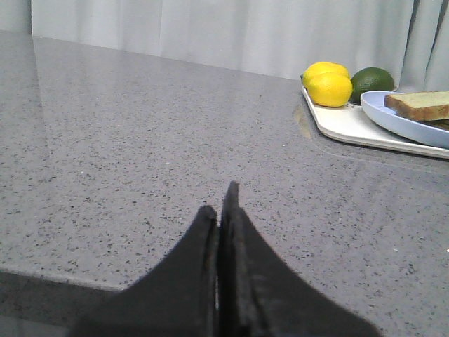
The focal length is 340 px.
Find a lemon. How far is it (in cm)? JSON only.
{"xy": [330, 89], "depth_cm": 54.1}
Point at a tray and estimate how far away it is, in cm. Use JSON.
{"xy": [346, 124], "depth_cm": 50.1}
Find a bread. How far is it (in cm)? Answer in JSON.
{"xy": [429, 105], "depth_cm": 44.9}
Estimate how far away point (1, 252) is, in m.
0.201
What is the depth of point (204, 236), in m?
0.089
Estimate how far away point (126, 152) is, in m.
0.336
